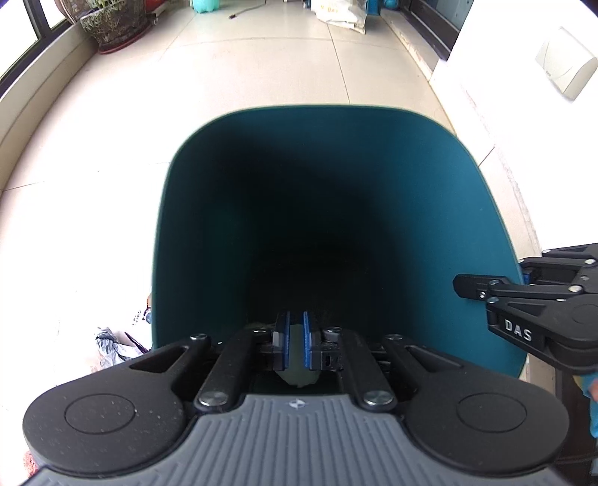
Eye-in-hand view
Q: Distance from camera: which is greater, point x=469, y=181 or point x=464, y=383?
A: point x=469, y=181
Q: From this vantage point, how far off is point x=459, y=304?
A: 196 mm
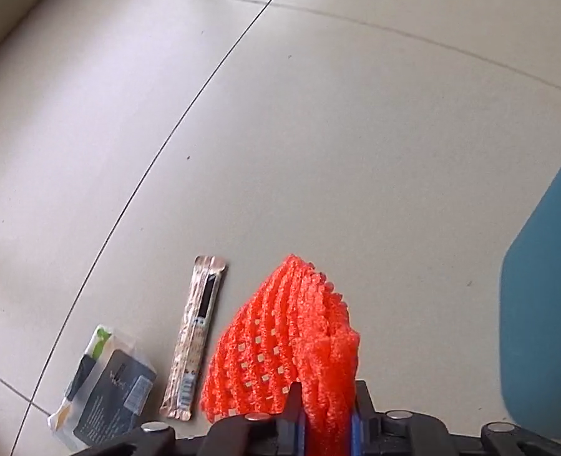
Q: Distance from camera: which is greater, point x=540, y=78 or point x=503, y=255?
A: point x=540, y=78
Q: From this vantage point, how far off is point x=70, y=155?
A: 515 mm
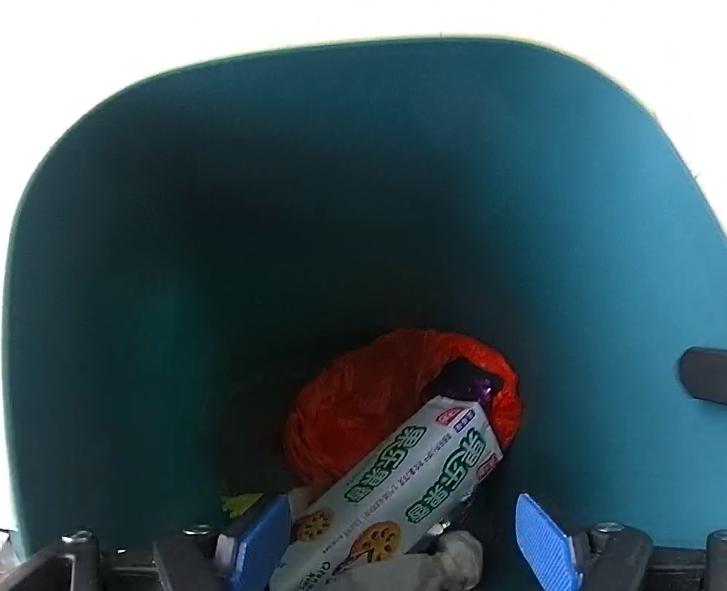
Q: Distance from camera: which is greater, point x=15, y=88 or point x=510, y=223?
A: point x=15, y=88
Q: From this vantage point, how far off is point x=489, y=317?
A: 302 mm
